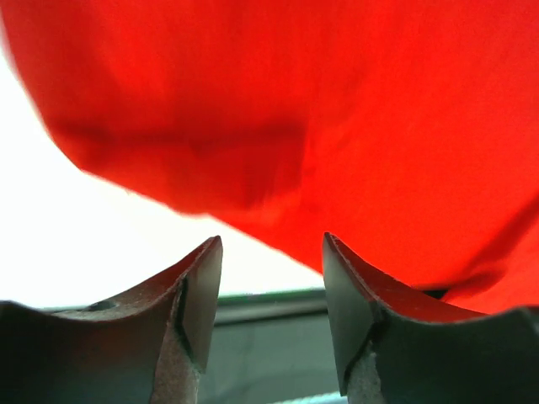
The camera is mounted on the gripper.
Relative to the jaws, the side-to-side position of the bright plain red cloth t-shirt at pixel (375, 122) is 6.8 centimeters to the right.
Projected onto the approach axis, the distance from the fingertips to the bright plain red cloth t-shirt comes to 9.7 centimeters.
